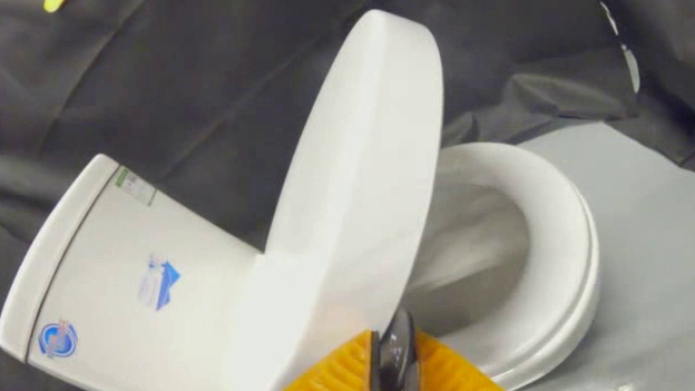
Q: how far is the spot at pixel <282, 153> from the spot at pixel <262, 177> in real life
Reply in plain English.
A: The distance separating the spot at pixel <262, 177> and the spot at pixel <282, 153> is roughly 12.0 cm.
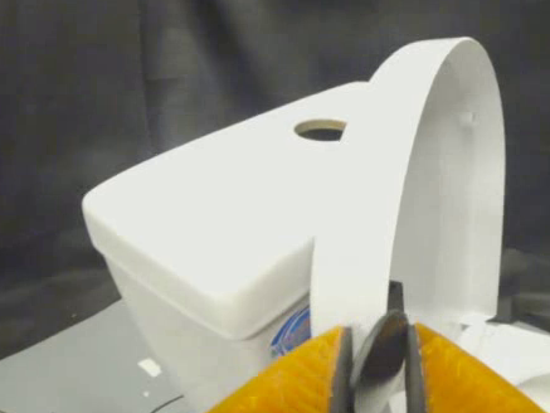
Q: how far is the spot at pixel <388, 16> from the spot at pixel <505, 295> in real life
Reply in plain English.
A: The distance separating the spot at pixel <505, 295> and the spot at pixel <388, 16> is roughly 90.7 cm.
